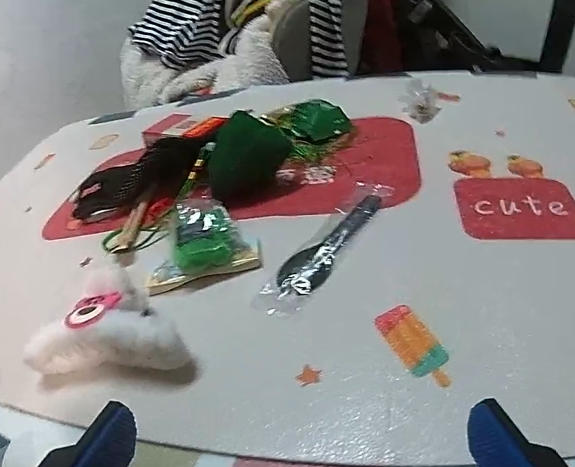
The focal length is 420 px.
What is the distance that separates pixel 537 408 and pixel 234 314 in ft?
0.555

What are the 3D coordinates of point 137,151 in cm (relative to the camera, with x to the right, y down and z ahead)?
(-18.8, -10.7, 49.4)

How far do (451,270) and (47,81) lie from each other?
117.4cm

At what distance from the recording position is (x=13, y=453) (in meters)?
0.186

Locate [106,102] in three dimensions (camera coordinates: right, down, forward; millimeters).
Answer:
(-533, -401, 1111)

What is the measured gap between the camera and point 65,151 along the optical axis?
0.588 metres

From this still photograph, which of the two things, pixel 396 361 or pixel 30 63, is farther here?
pixel 30 63

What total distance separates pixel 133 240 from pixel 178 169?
80mm

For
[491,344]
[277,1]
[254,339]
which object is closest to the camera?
[491,344]

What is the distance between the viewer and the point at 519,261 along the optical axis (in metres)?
0.218

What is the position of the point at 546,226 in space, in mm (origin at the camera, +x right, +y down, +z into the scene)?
(170, -10, 237)

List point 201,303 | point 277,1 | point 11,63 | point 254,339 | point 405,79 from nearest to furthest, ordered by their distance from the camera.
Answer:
point 254,339, point 201,303, point 405,79, point 277,1, point 11,63

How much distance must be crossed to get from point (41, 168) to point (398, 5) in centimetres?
98.5

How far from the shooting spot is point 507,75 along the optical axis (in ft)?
1.620

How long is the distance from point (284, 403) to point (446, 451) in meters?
0.077

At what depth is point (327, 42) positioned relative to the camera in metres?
0.749

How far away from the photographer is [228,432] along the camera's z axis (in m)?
0.174

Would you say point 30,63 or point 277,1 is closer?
point 277,1

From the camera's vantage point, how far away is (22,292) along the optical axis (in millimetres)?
309

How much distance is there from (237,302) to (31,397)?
15.1 cm

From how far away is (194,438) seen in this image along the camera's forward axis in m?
0.175

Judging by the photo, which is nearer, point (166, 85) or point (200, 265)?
point (200, 265)

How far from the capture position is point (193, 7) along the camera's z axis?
850 mm
